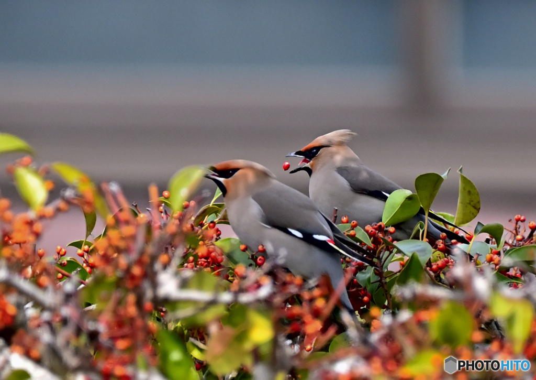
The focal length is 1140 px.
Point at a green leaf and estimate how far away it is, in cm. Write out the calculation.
Location: (467, 201)
Endpoints: (461, 168), (466, 223)
Apparent size = √((466 - 461)² + (223 - 168)²) = 55 px
True size ≈ 4.1 cm
Depth = focal length × true size / apparent size = 1140 × 4.1 / 55 = 85.0 cm
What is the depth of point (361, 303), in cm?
80.2
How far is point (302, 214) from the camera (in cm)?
85.1
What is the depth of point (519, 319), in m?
0.617
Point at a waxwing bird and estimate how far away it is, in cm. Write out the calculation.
Location: (354, 185)
Endpoints: (298, 150), (465, 242)
Apparent size = √((465 - 298)² + (242 - 150)²) = 191 px
True size ≈ 16.9 cm
Depth = focal length × true size / apparent size = 1140 × 16.9 / 191 = 100.9 cm
